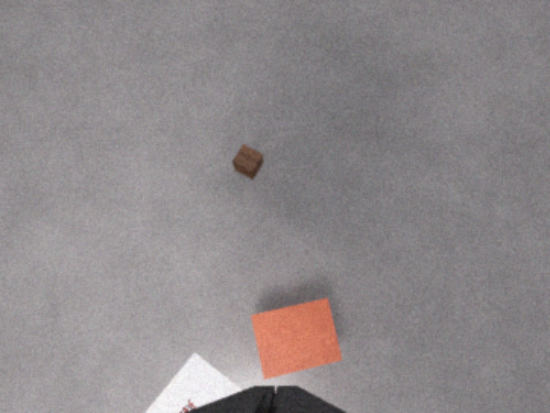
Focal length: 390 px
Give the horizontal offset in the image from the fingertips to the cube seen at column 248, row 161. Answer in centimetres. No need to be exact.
left: 5 cm
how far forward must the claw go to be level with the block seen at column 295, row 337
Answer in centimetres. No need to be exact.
approximately 19 cm
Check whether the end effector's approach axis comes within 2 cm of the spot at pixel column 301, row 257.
no
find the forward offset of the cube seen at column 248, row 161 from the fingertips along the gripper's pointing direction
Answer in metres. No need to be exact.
approximately 0.26 m
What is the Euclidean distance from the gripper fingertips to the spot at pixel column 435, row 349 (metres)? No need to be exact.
approximately 0.30 m
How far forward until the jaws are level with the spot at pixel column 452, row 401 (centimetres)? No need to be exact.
approximately 26 cm
